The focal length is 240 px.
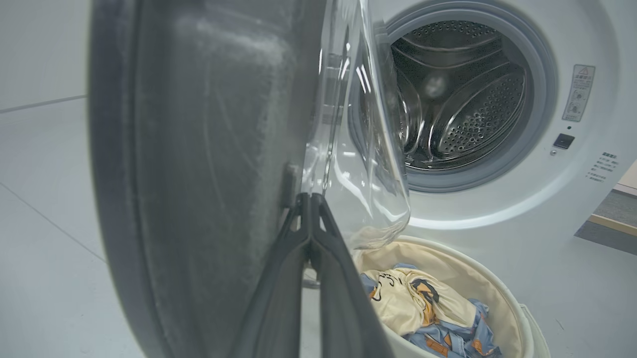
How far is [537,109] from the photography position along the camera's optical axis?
0.369 meters

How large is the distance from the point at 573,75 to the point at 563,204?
21.2cm

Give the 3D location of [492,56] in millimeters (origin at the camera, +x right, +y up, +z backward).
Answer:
(463, 304, -628)

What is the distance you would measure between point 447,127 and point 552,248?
17.10 inches

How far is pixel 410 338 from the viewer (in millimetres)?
412

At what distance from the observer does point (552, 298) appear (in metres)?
0.684

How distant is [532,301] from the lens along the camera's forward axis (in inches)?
26.67

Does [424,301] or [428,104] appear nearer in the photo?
[424,301]

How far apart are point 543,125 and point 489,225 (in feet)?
0.674

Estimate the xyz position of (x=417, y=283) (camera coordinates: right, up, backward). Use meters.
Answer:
(0.195, -0.217, -0.474)

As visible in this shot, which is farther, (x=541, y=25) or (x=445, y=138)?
(x=445, y=138)

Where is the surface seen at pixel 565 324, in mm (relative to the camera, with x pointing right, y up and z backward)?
(681, -420, -624)

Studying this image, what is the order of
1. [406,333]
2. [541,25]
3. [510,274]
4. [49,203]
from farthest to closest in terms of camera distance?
[49,203] → [510,274] → [406,333] → [541,25]

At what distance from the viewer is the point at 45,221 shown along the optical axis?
710 mm

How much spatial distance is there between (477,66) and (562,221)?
17.53 inches

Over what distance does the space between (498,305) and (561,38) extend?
456 mm

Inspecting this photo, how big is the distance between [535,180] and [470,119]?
0.362 metres

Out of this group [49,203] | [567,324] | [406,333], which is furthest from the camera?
[49,203]

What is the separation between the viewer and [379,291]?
419 mm

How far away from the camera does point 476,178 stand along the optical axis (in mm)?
460

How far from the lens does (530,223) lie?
43.5 cm

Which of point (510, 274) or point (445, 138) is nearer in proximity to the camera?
point (510, 274)

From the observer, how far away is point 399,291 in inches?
18.24
